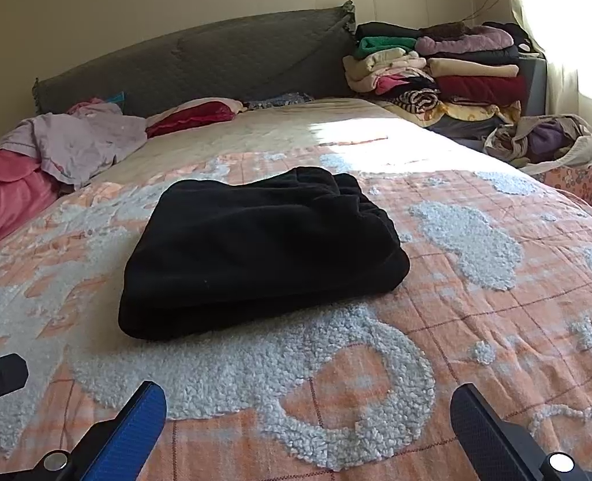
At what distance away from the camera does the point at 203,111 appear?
1.595 meters

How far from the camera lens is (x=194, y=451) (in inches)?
6.05

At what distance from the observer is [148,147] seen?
128.2cm

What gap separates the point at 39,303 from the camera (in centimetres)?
31.0

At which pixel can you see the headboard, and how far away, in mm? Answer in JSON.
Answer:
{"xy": [195, 59], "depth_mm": 1912}

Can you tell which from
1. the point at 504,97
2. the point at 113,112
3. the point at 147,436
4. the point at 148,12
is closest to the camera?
the point at 147,436

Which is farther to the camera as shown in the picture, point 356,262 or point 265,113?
point 265,113

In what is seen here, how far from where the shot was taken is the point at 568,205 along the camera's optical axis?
0.355 meters

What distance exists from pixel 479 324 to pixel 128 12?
2654mm

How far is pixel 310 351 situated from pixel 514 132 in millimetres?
1572

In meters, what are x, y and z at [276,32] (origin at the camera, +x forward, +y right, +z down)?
(1.895, -0.129, -1.280)

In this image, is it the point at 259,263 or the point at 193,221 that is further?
the point at 193,221

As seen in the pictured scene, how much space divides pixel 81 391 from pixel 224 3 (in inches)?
96.57

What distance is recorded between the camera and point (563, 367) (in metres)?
0.159

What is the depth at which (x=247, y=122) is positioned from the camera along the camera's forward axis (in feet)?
4.309

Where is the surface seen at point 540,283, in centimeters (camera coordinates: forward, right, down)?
(23.2, 19.4, 2.8)

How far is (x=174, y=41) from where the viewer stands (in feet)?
6.168

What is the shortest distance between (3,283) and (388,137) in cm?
78.7
